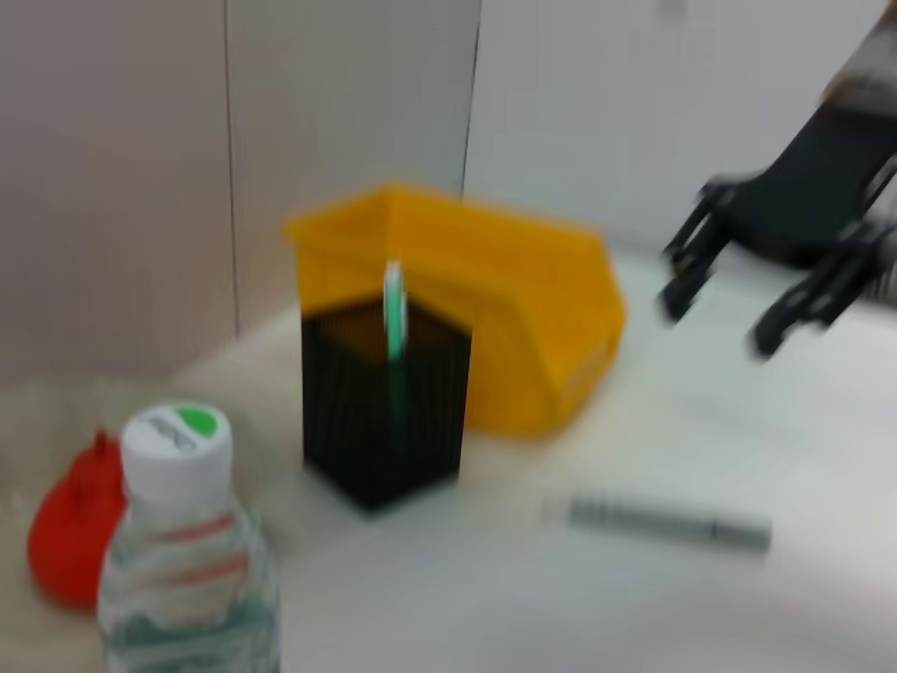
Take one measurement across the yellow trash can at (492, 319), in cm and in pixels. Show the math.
True size: about 24.1 cm
Edge pixels: (297, 270), (615, 351)
Apparent size = sqrt((615 - 297)^2 + (351 - 270)^2) = 328 px
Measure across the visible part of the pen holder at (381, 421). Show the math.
True size: about 9.6 cm
Edge pixels: (303, 404), (464, 404)
Apparent size = 464 - 303 = 161 px
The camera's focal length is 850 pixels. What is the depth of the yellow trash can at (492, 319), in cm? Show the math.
Distance = focal length * true size / apparent size = 850 * 24.1 / 328 = 62.5 cm
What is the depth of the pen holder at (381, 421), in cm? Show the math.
Distance = focal length * true size / apparent size = 850 * 9.6 / 161 = 50.7 cm
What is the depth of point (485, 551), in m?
0.49
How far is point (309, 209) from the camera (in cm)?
72.1
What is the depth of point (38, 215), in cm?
48.2
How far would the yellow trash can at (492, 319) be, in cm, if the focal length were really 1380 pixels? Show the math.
Distance = focal length * true size / apparent size = 1380 * 24.1 / 328 = 101.4 cm
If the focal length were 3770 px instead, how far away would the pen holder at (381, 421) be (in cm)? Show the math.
Distance = focal length * true size / apparent size = 3770 * 9.6 / 161 = 224.8 cm
